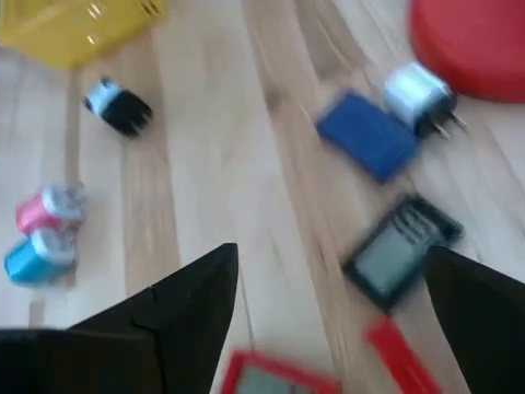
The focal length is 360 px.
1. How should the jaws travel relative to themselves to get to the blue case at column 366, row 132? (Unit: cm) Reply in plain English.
Go 3.0cm right, 1.7cm up and 12.6cm forward.
